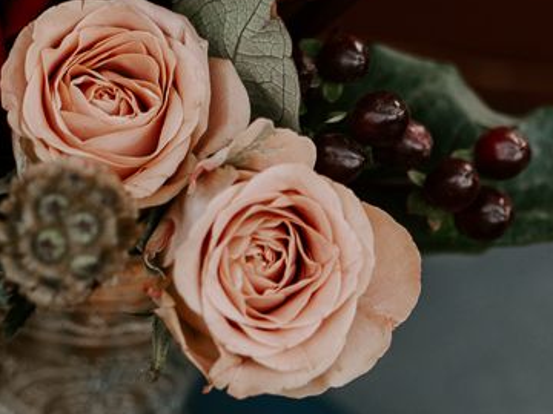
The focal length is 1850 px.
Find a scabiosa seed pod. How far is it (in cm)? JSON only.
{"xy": [63, 232], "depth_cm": 42.3}
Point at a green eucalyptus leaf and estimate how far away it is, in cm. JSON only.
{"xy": [552, 135], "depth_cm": 55.1}
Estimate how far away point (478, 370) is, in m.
0.758
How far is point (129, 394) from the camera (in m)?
0.587
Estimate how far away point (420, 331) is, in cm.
77.2
